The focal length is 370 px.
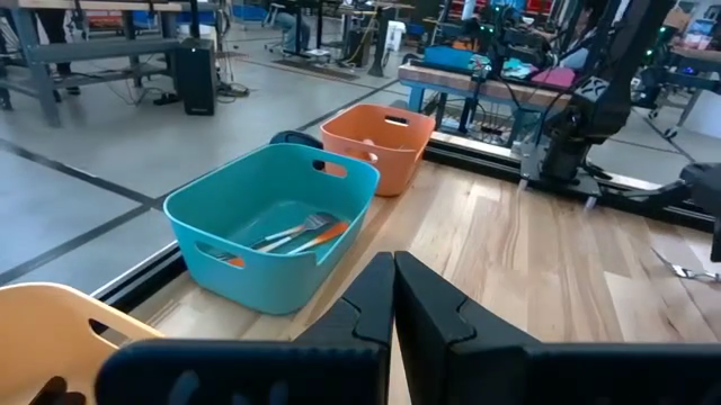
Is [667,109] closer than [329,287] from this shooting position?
No

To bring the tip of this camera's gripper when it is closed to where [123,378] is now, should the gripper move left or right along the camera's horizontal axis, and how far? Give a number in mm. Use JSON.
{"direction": "left", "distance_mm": 33}

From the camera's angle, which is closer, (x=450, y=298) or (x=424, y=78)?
(x=450, y=298)

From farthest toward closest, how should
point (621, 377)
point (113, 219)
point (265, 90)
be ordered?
point (265, 90)
point (113, 219)
point (621, 377)

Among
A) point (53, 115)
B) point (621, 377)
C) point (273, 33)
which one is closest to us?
point (621, 377)

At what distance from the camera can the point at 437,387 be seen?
0.213 ft

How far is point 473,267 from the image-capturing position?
0.412m

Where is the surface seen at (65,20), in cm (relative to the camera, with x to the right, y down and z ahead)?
(-239.9, -149.6, 292.0)

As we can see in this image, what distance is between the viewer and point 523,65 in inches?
64.04

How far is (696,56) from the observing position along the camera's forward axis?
4.566ft

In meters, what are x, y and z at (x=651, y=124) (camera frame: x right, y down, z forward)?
(3.525, -0.994, 4.404)

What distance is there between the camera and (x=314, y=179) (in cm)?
45.5

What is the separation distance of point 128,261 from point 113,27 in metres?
3.011

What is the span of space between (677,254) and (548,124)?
0.869ft

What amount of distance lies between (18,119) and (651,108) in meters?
3.962

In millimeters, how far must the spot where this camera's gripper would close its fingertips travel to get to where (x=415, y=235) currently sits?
350

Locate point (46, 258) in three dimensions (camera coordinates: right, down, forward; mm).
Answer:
(-1331, 222, 1520)

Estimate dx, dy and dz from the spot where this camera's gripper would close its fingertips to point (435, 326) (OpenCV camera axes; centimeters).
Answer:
(0.3, 0.2, -4.5)

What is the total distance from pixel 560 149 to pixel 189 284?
0.572 metres

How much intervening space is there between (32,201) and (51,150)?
0.700 metres

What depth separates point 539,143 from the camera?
0.756 m

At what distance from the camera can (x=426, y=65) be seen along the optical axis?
5.683 feet

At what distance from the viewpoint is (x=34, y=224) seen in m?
1.698

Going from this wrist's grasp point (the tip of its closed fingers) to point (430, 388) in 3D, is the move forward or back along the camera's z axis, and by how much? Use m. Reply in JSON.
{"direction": "back", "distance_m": 0.041}

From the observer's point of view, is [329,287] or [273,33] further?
[273,33]

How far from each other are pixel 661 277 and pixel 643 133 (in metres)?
4.571

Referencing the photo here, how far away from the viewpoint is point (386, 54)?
17.457 ft
